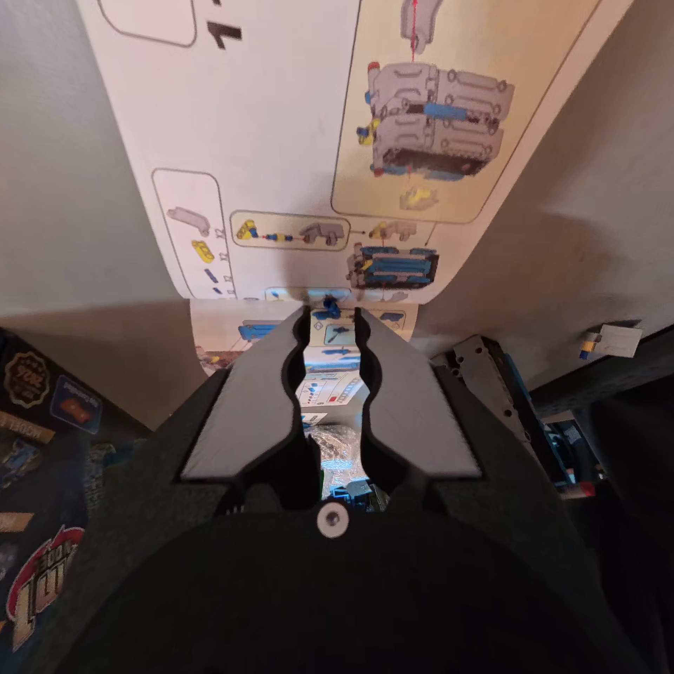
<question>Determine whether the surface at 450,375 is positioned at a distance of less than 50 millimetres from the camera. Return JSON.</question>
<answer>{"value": false}</answer>
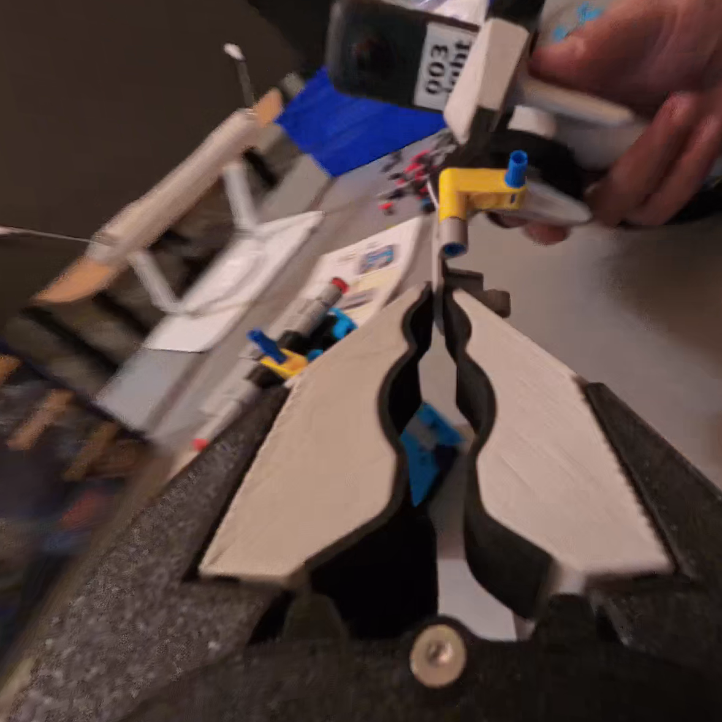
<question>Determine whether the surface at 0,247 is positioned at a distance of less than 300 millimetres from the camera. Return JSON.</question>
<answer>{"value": false}</answer>
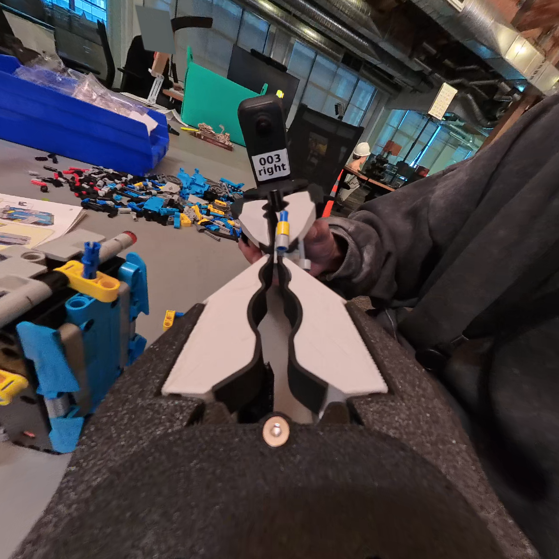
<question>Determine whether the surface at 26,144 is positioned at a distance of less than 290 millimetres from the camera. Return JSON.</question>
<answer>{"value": false}</answer>
